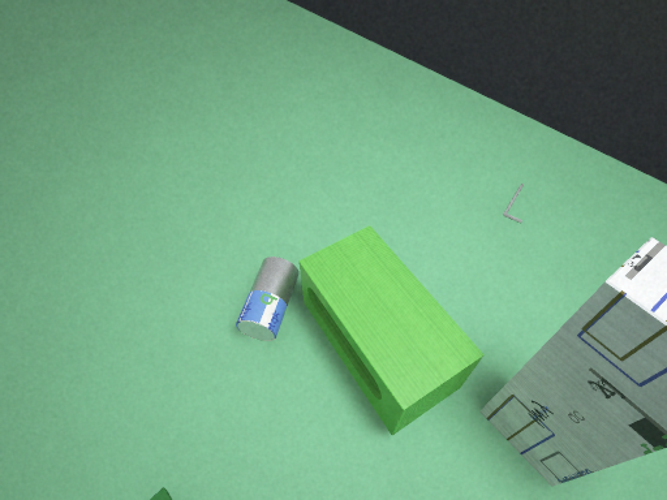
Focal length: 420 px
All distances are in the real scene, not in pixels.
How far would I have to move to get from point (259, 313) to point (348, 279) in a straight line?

2.9 in

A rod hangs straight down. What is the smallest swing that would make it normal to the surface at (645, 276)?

0 deg

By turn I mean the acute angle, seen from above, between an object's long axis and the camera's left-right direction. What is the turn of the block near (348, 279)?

58 deg

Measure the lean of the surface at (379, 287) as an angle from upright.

90 deg

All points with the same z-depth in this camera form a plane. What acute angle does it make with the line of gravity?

53 deg

